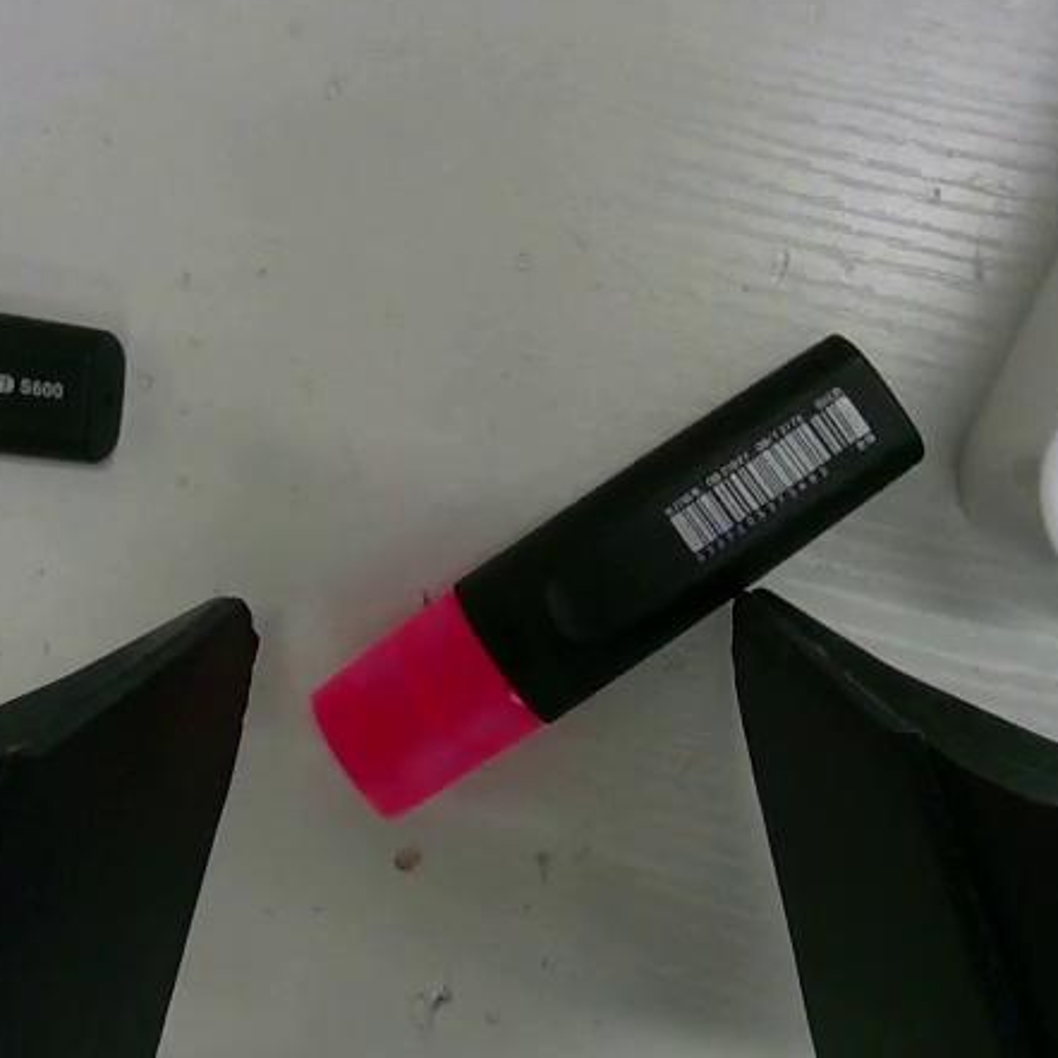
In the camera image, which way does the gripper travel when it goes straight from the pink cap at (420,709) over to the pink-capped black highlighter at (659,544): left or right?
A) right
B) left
A) right
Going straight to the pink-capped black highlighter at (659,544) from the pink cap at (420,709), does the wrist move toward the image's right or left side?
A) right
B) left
A) right
